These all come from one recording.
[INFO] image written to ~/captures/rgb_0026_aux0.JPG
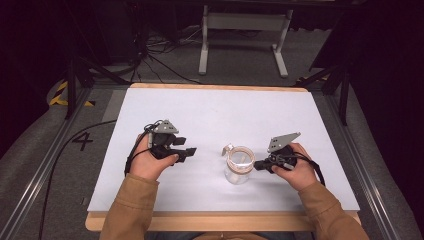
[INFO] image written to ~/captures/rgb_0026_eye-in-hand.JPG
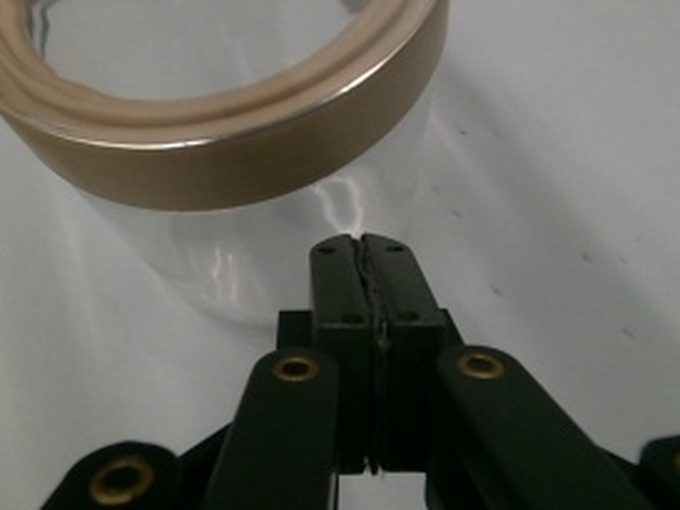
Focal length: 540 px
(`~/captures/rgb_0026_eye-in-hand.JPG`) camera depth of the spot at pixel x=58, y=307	157 mm
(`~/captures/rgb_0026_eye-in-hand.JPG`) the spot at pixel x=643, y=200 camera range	163 mm
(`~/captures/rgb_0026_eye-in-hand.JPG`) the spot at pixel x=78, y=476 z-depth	55 mm
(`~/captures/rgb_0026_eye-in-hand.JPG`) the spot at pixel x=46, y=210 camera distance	170 mm
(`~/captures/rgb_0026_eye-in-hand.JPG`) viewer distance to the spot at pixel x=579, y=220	161 mm
